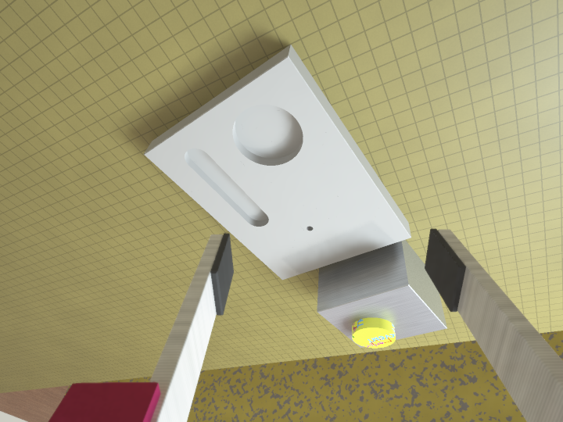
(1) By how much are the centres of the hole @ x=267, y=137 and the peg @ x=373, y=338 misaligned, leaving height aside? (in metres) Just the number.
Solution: 0.187
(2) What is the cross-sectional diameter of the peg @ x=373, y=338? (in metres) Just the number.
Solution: 0.035
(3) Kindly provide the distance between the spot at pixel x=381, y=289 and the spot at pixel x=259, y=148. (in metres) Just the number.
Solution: 0.140
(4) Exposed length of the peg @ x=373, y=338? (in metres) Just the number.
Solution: 0.009
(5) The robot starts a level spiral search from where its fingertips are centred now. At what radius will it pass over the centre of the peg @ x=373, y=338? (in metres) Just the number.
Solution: 0.212
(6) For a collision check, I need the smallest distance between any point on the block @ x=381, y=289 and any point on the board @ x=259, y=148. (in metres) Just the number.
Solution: 0.009
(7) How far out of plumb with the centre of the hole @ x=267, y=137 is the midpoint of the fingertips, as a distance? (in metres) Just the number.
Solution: 0.056
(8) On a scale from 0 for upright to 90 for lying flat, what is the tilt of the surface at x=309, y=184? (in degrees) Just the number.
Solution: 90
